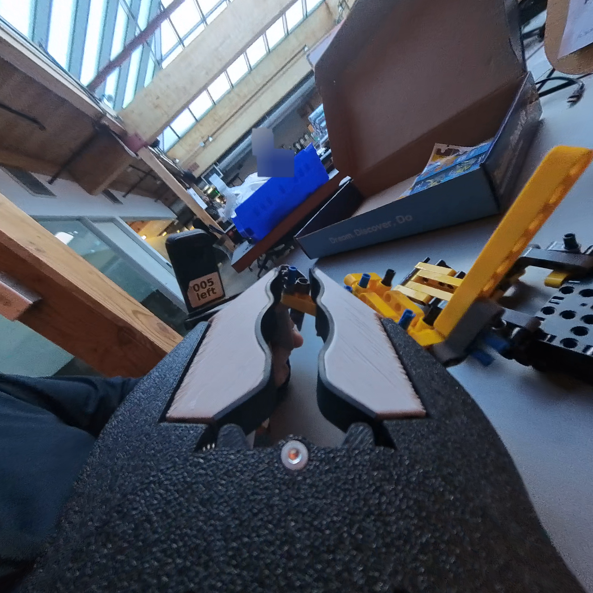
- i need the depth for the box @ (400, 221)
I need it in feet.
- 1.1 feet.
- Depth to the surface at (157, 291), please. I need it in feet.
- 14.5 feet.
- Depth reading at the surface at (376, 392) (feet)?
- 0.2 feet.
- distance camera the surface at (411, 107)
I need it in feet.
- 1.4 feet.
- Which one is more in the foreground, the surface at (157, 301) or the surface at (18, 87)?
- The surface at (18, 87).
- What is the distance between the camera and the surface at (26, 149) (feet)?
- 11.0 feet.
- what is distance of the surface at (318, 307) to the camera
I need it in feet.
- 0.3 feet.
